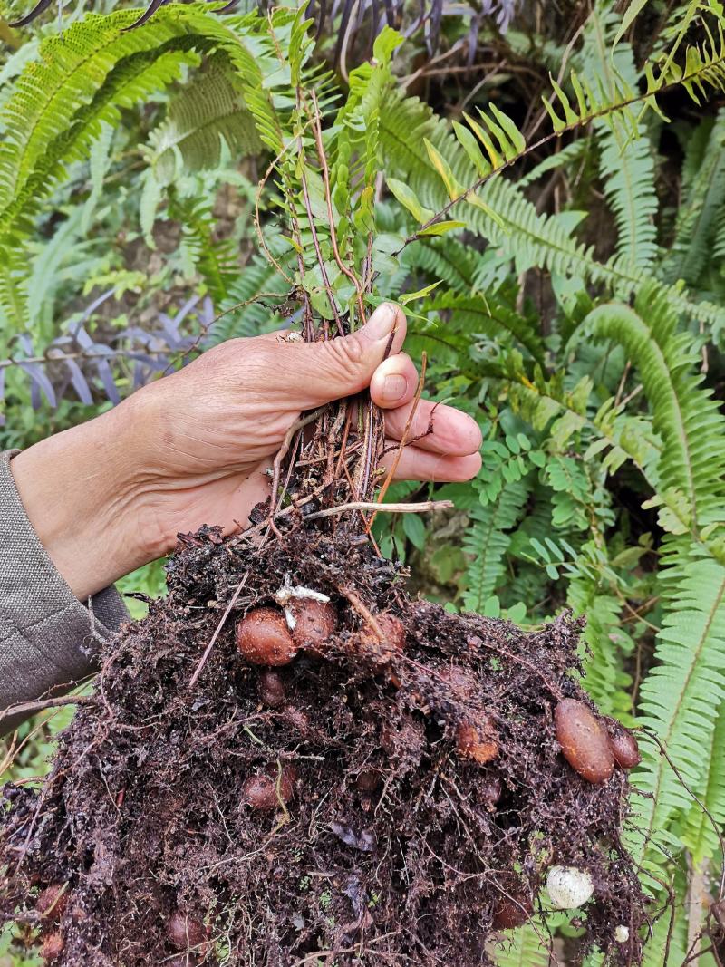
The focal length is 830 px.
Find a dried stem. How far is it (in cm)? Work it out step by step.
Position in the image: (384, 507)
Opposite edges: (306, 516), (451, 504)
Span in the image = √((451 - 306)² + (516 - 504)²) = 145 px
Real span ≈ 5.6 cm
Depth = focal length × real span / span in the image = 830 × 5.6 / 145 = 32.1 cm
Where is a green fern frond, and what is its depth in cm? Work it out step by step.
Position in the image: (622, 142)
Opposite edges: (596, 7), (642, 265)
Span in the image = √((642 - 596)² + (265 - 7)²) = 262 px
Real span ≈ 17.0 cm
Depth = focal length × real span / span in the image = 830 × 17.0 / 262 = 53.9 cm
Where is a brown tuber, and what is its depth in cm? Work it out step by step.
Position in the image: (584, 740)
Opposite edges: (563, 698), (604, 781)
Span in the image = √((604 - 563)² + (781 - 698)²) = 93 px
Real span ≈ 3.4 cm
Depth = focal length × real span / span in the image = 830 × 3.4 / 93 = 30.3 cm
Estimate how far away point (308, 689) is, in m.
0.315
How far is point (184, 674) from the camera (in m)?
0.308
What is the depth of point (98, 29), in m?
0.432
